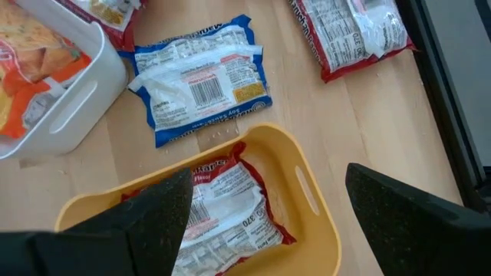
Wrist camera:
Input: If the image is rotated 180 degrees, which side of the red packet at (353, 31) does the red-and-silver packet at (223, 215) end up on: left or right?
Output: right
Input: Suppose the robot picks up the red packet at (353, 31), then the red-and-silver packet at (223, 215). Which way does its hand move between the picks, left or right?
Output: left
